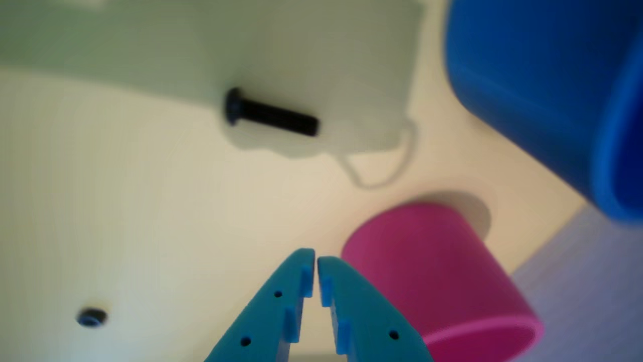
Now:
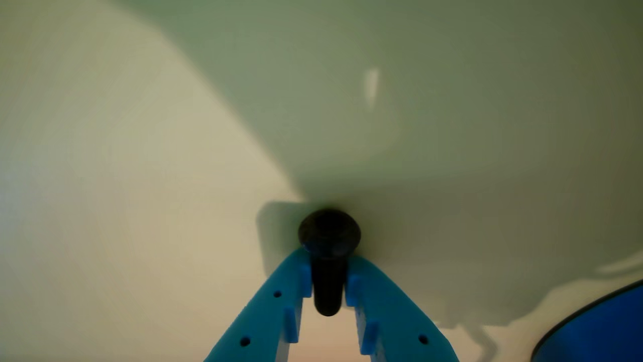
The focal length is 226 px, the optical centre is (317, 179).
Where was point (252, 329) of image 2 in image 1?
on the gripper
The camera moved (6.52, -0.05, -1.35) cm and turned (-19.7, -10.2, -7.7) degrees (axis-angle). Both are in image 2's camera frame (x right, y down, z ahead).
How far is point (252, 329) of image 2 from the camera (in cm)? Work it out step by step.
In image 1: it moves with the camera, so can't triangulate
Estimated depth ≈ 7.7 cm
